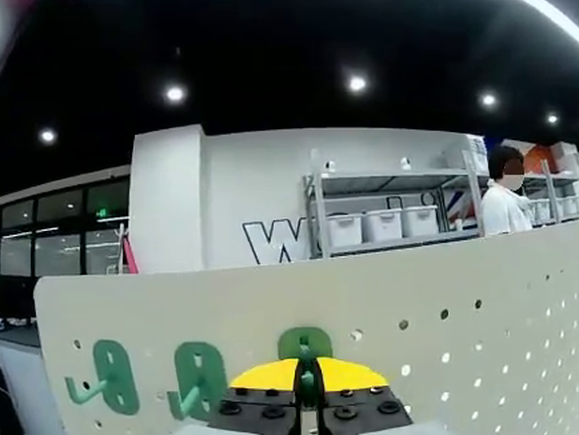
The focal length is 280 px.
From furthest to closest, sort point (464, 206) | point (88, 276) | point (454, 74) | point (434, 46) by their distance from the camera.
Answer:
1. point (464, 206)
2. point (454, 74)
3. point (434, 46)
4. point (88, 276)

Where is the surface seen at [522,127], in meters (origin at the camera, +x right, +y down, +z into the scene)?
(3.586, -1.447, 3.101)

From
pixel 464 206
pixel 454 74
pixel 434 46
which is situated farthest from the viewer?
pixel 464 206

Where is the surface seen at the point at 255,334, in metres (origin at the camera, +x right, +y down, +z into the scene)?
(-0.016, 0.054, 0.123)

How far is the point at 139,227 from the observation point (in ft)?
7.505

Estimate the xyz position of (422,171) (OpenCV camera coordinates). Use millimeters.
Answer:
(1151, -408, 2244)

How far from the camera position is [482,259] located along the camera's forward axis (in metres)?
0.136

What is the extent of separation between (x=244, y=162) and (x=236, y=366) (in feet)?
9.090

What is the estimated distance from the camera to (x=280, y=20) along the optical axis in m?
1.939

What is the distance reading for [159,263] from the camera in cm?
223.4

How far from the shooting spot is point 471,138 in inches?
96.73

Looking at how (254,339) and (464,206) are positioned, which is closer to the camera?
(254,339)

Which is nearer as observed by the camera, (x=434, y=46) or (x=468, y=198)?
(x=434, y=46)

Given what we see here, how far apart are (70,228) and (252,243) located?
264.4cm

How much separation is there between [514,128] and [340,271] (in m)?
4.774

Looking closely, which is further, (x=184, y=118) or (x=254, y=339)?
(x=184, y=118)

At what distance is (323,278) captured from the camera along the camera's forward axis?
5.10 inches

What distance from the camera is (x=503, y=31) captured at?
1.705 metres

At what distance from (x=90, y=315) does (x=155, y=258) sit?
2392 mm

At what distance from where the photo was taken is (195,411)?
0.112 metres

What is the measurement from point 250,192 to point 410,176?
1.505m

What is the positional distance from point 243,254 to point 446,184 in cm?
220.2

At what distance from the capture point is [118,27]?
1625mm
